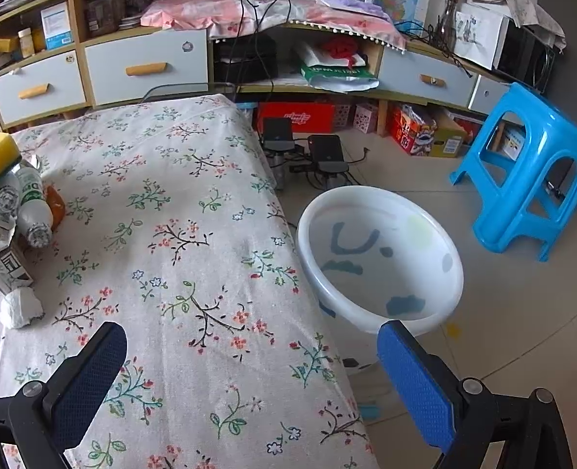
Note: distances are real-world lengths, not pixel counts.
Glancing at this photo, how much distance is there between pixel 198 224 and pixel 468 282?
70.3 cm

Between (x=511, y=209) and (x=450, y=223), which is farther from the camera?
(x=450, y=223)

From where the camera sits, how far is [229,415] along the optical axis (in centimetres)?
16.0

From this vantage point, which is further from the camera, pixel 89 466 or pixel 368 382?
pixel 368 382

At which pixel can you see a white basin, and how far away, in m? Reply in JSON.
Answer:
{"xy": [383, 255], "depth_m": 0.404}

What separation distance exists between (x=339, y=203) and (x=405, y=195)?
624 mm

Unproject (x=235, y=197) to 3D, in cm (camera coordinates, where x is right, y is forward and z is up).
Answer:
(-5.3, 29.9, 3.8)

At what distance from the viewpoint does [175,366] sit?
0.177 meters

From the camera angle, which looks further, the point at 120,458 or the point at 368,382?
the point at 368,382

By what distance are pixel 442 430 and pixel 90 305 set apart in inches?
9.51

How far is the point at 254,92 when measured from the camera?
90.9cm

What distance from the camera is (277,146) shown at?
79.1cm

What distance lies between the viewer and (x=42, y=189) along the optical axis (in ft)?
0.740

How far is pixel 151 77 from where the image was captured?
0.716 meters

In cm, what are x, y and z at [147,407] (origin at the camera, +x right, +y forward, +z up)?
(-8.7, 15.3, -11.2)

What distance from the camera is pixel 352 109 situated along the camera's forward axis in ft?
3.592

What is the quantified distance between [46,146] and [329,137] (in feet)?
2.184

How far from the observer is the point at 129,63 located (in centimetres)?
66.3
